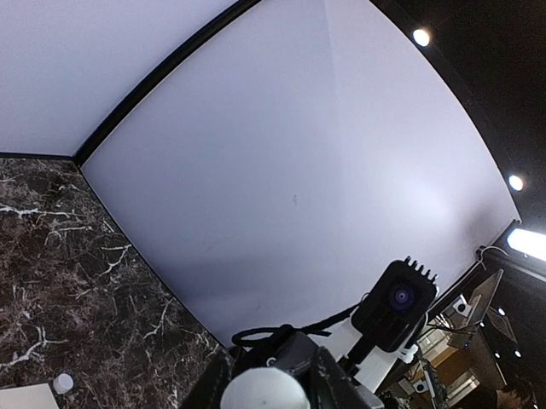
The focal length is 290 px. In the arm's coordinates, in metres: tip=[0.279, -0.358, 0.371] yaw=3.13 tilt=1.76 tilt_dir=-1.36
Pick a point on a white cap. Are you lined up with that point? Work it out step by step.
White cap: at (63, 383)
Where the gripper would land if lowered straight down: below the image
Offset right in the image: about -0.031 m
Offset up in the image: about 0.151 m
Image right, in the arm's axes = (cos(yaw), sin(yaw)) = (cos(3.13), sin(3.13)) = (-1.000, 0.012)
Image up, in the arm's axes = (-sin(yaw), cos(yaw)) = (-0.012, -1.000)
Move = offset right * image right + offset up * image up = -0.031 * (-1.000, 0.012) + 0.151 * (-0.012, -1.000) = (0.029, -0.151) m
Target = tip + move = (0.279, -0.358) + (0.029, -0.151) = (0.308, -0.509) m
Length of the move = sqrt(0.029^2 + (-0.151)^2) = 0.154 m
Lined up (within 0.02 m)? 0.154 >= 0.02, so no
